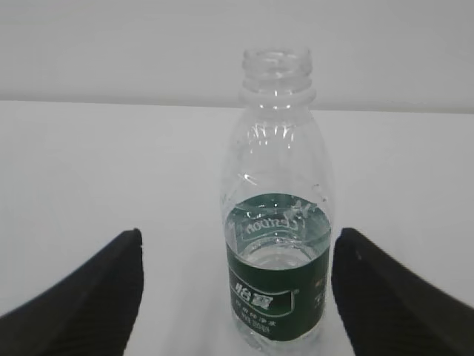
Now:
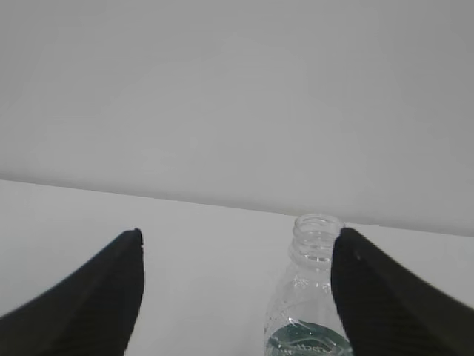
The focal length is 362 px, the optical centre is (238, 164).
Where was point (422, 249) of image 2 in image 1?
[397, 131]
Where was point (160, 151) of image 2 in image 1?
[107, 46]
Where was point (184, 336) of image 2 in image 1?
[147, 230]
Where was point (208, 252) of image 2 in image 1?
[171, 151]
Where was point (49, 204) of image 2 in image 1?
out of view
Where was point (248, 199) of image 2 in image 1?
[214, 97]
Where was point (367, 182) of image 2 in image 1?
[341, 64]
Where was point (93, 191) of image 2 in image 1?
[40, 101]
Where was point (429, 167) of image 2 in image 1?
[408, 41]
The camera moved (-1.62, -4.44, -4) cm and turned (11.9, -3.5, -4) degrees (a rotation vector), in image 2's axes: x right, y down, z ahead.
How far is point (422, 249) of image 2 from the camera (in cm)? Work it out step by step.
In image 1: (397, 131)
Lens distortion: small
With the camera's turn undone = (397, 131) rotated by (-11.9, 3.5, 4) degrees = (425, 219)
Disparity in y = 219 - 249 = -30 px
Pixels from centre = 219 - 164 = 55 px
Depth = (focal length * move down - pixels from centre * move ahead) / disparity = (362 * (-4.44) - 55 * (-4)) / (-30) = (-1607.28 - (-220)) / (-30) = -1387.28 / (-30) = 46.2 cm
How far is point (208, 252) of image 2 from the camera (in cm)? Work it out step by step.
In image 1: (171, 151)
Lens distortion: small
With the camera's turn undone = (171, 151) rotated by (-11.9, 3.5, 4) degrees = (191, 223)
Disparity in y = 223 - 252 = -29 px
Pixels from centre = 223 - 164 = 59 px
Depth = (focal length * move down - pixels from centre * move ahead) / disparity = (362 * (-4.44) - 59 * (-4)) / (-29) = (-1607.28 - (-236)) / (-29) = -1371.28 / (-29) = 47.3 cm
